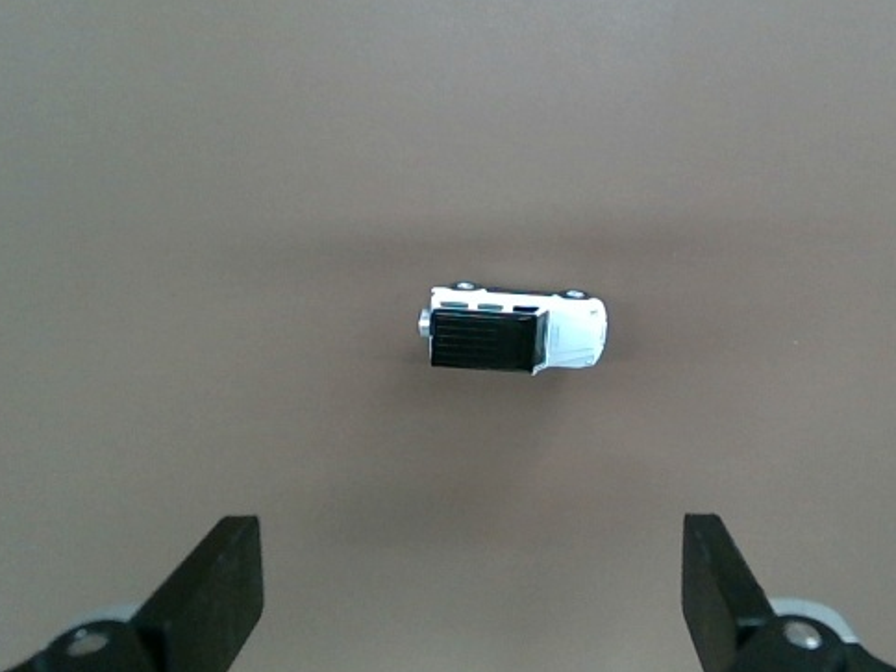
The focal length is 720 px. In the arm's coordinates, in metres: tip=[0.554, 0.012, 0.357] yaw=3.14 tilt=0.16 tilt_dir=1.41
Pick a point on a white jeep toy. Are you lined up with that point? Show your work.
White jeep toy: pixel (482, 328)
Going straight down, the gripper lands at: (516, 218)
Error right in the picture ≈ -0.023 m
Error up in the picture ≈ -0.065 m
Picture right, in the arm's axes = (cos(yaw), sin(yaw)) = (cos(3.14), sin(3.14)) = (-1.000, 0.002)
Picture up, in the arm's axes = (-sin(yaw), cos(yaw)) = (-0.002, -1.000)
Move = error right × picture right + error up × picture up = -0.023 × (-1.000, 0.002) + (-0.065) × (-0.002, -1.000) = (0.023, 0.065) m
Target = tip + move = (0.554, 0.012) + (0.023, 0.065) = (0.577, 0.077) m
Length of the move = √(0.023² + 0.065²) = 0.069 m
Lined up (within 0.02 m)? 0.069 ≥ 0.02, so no
